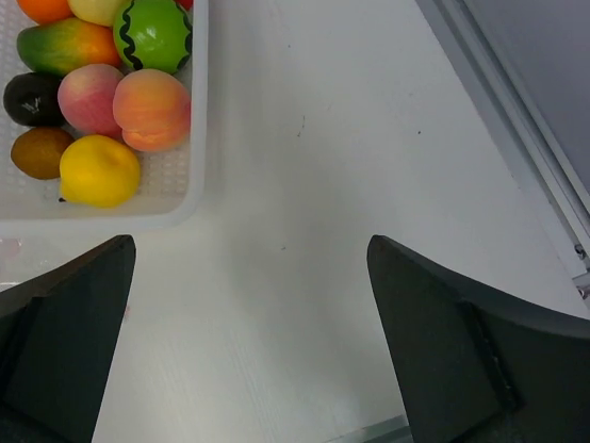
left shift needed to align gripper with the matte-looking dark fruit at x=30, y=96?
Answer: Yep.
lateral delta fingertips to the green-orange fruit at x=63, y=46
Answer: Left: 198mm.
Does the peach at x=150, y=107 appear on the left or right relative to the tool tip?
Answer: Left.
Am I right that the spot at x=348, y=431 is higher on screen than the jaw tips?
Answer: Nope.
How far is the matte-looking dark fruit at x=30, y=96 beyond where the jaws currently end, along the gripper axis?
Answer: 275mm.
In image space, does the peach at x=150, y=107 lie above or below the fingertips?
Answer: Above.
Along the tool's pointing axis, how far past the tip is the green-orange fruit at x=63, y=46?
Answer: 319mm.
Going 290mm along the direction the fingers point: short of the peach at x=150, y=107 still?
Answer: Nope.
